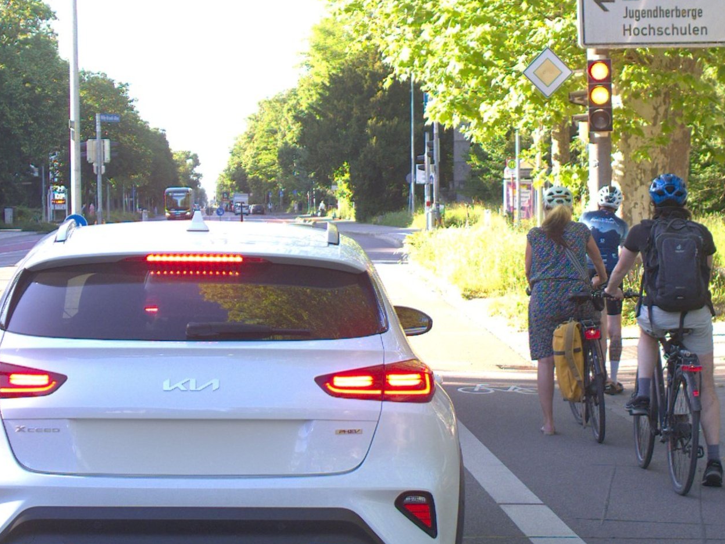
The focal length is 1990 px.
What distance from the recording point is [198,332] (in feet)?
20.4

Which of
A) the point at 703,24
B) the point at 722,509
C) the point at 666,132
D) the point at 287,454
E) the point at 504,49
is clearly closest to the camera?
the point at 287,454

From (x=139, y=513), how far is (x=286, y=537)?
455 millimetres

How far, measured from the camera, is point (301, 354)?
20.4 ft

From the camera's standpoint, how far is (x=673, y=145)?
2534cm

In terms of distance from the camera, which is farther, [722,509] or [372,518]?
[722,509]

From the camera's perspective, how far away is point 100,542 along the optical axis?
6214 mm

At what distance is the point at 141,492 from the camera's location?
20.0ft

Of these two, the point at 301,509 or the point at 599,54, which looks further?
the point at 599,54

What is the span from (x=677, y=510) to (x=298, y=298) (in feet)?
15.3

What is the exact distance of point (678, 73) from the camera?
25.7 m

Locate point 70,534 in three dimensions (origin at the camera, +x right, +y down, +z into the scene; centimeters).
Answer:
(-90, 81, 613)

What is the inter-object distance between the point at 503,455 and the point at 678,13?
35.2 ft

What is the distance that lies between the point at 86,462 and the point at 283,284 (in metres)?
0.89

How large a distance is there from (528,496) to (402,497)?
4.80 m

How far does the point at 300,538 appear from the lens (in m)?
6.08

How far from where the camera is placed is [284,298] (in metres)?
6.45

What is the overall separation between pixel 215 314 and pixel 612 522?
15.0ft

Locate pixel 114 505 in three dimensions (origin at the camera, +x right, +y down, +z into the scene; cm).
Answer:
(-76, 71, 607)

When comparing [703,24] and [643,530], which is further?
[703,24]

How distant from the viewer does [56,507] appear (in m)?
6.10

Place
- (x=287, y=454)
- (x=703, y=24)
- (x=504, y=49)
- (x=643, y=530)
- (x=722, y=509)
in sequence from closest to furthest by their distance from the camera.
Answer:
(x=287, y=454)
(x=643, y=530)
(x=722, y=509)
(x=703, y=24)
(x=504, y=49)

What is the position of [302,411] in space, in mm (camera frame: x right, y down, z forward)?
(-185, 427, 6151)
